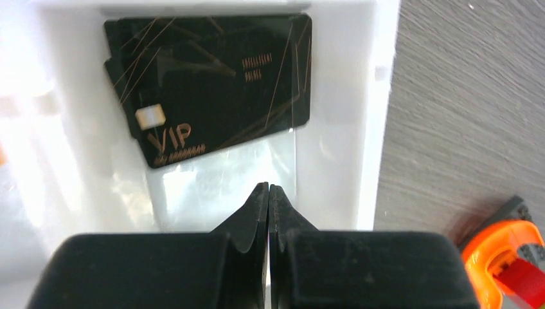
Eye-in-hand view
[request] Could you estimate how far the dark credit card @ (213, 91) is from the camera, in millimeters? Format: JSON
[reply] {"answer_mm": 132}
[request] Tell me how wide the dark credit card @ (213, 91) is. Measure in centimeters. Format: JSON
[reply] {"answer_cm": 5.7}
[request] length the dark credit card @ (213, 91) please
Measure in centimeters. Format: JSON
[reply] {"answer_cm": 9.3}
